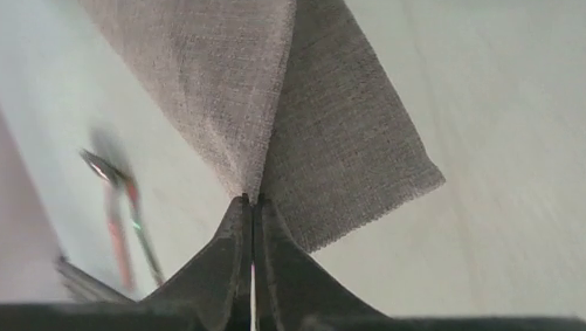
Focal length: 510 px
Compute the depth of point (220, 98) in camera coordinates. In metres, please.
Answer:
0.145 m
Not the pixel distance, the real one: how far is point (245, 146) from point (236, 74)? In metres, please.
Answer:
0.023 m
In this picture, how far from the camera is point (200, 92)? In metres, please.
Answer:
0.148 m
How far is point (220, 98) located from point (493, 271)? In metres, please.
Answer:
0.144 m
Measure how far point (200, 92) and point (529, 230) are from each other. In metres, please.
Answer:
0.136 m
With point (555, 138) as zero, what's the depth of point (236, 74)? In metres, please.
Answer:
-0.032 m
